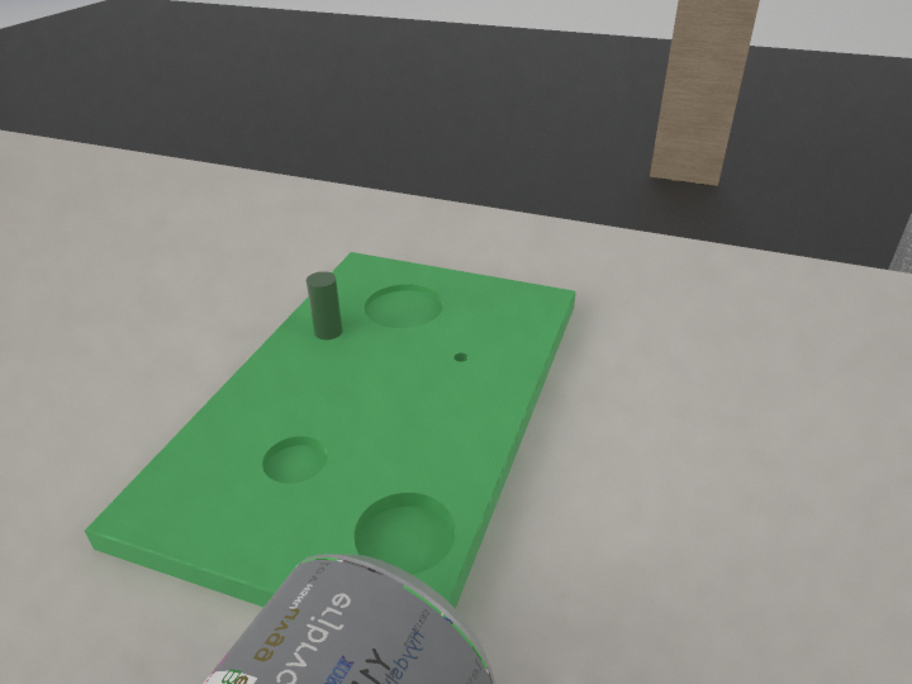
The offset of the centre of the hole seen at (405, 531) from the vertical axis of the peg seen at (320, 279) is 106 millimeters.
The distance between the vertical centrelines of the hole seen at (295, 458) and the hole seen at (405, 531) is 47 millimeters.
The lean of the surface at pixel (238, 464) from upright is 90°.
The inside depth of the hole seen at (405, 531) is 6 millimeters.
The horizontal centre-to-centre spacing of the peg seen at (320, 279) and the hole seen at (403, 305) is 35 millimeters.
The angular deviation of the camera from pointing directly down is 53°.
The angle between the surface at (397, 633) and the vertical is 70°.
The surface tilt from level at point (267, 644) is 25°.
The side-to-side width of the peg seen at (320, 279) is 11 millimeters.
